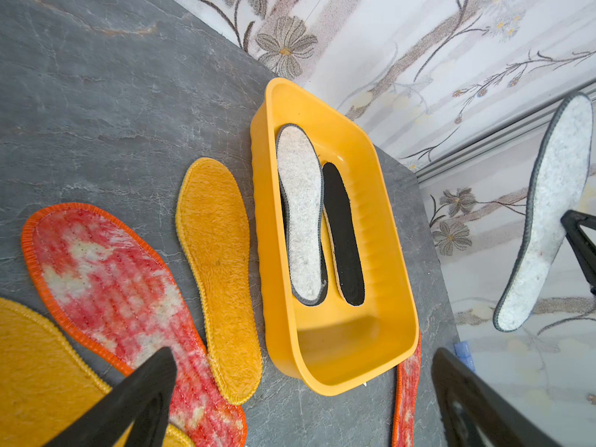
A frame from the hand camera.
**Question:** Suppose the red-orange speckled insole at (104, 283) and the black insole at (338, 211) were aligned directly in front of the lens, one behind the other. Which would be hidden, the black insole at (338, 211) or the red-orange speckled insole at (104, 283)?
[A] the black insole [B] the red-orange speckled insole
**Answer:** [A]

**Question:** If an object at the centre and the felt insole at (559, 176) were listed from left to right, would the felt insole at (559, 176) be listed before or after the centre object?
[A] before [B] after
**Answer:** [B]

**Question:** Should someone push the felt insole at (559, 176) leftward, as the camera sees it, to bring it within the gripper's reach?
[A] no [B] yes
**Answer:** [B]

**Question:** The arm must reach the red-orange speckled insole at (104, 283), starting from the black insole at (338, 211); which direction across the image is that, right or left?
[A] right [B] left
**Answer:** [B]

**Question:** A vertical partition drawn in the image halfway between the red-orange speckled insole at (104, 283) and the black insole at (338, 211) splits the picture in two. Which part holds the red-orange speckled insole at (104, 283): left or right?
[A] left [B] right
**Answer:** [A]

**Question:** To tow the red speckled insole at (410, 367) toward the nearer side edge of the picture, do you pull it left?
[A] no [B] yes
**Answer:** [A]

